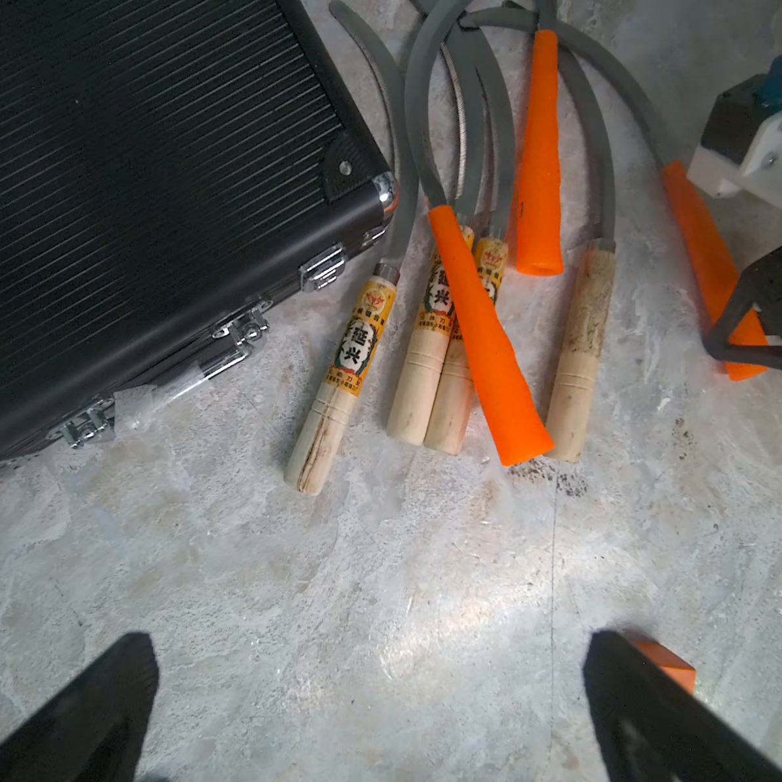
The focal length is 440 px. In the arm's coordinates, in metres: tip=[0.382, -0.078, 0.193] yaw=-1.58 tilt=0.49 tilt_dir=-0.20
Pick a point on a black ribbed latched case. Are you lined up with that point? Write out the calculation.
Black ribbed latched case: at (44, 183)
Spot straight below the gripper: (339, 485)
Gap right in the image ~ -0.136 m
Gap up in the image ~ 0.143 m
Image right, in the arm's axes = (cos(yaw), sin(yaw)) = (cos(-1.58), sin(-1.58)) = (-0.009, -1.000)
Image up, in the arm's axes = (-sin(yaw), cos(yaw)) = (1.000, -0.009)
Move = gap right * image right + gap up * image up = -0.136 * (-0.009, -1.000) + 0.143 * (1.000, -0.009) = (0.144, 0.135) m
Target = tip + move = (0.382, -0.078) + (0.144, 0.135) = (0.526, 0.057) m
Distance to move = sqrt(0.144**2 + 0.135**2) = 0.197 m
Lined up (within 0.02 m)? 0.197 >= 0.02, so no
